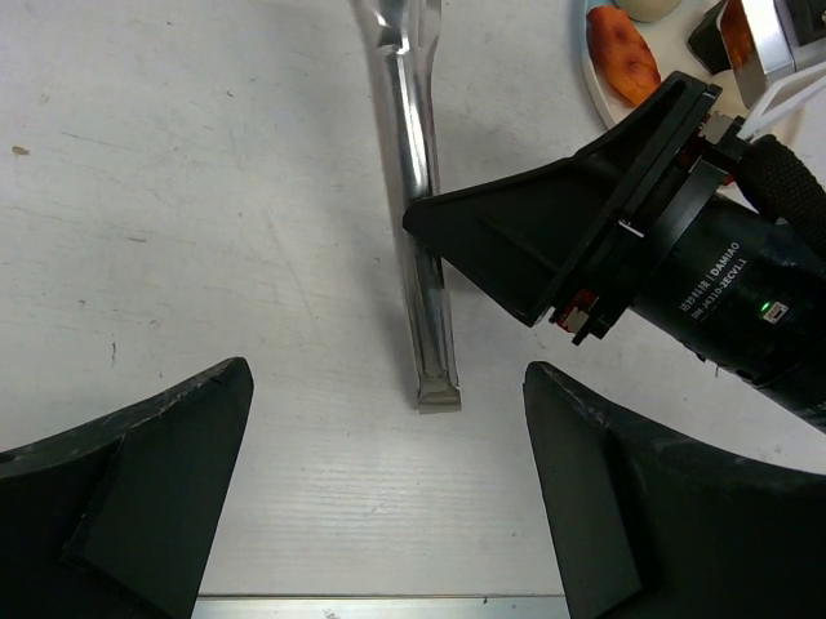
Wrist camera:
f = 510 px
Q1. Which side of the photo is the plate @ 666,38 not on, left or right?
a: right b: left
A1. b

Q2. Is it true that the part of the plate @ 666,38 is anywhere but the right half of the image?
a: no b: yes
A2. a

